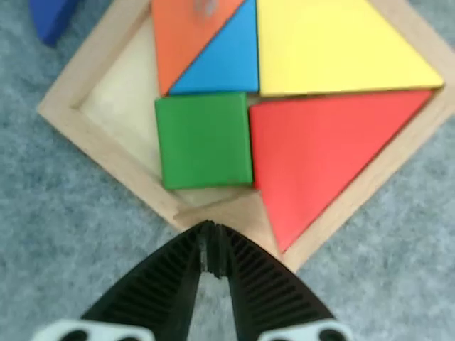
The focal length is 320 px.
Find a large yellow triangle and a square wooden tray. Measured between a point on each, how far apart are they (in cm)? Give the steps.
Large yellow triangle: pixel (335, 42), depth ≈ 11.7 cm
Square wooden tray: pixel (67, 116), depth ≈ 12.6 cm
Difference in the image plane ≈ 10.5 cm
Depth difference = 12.6 - 11.7 = 0.9 cm
Straight-line distance = √(difference in the image plane² + depth difference²) = √(10.5² + 0.9²) = 10.5 cm
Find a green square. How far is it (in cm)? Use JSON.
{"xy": [205, 138], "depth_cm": 12.4}
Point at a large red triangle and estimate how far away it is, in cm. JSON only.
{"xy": [320, 157], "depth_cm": 12.5}
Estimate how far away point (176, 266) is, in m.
0.099
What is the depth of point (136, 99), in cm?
13.0
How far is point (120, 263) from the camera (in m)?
0.145
